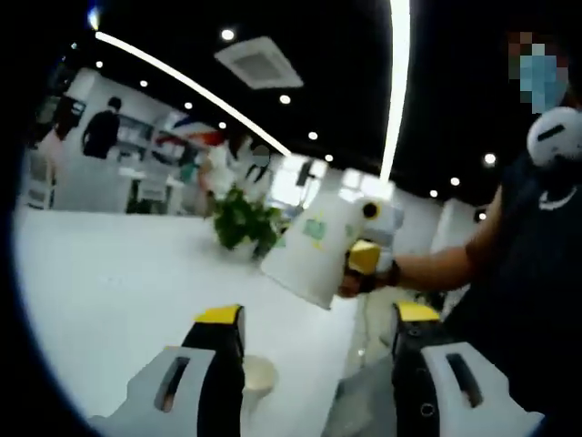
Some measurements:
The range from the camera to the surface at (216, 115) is 4.738m.
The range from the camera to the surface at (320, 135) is 4.438m.
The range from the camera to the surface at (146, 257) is 0.492m.
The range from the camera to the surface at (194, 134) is 4.369m.
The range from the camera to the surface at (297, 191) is 5.787m.
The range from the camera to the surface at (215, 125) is 4.941m.
